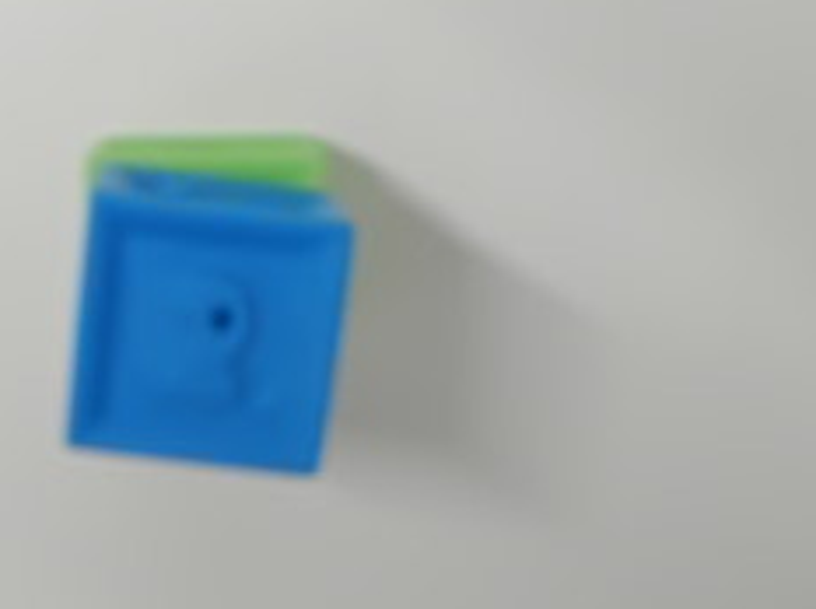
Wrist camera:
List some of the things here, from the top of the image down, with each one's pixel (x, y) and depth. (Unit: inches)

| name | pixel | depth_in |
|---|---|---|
| green block | [302, 162] | 15.8 |
| blue block | [211, 309] | 14.1 |

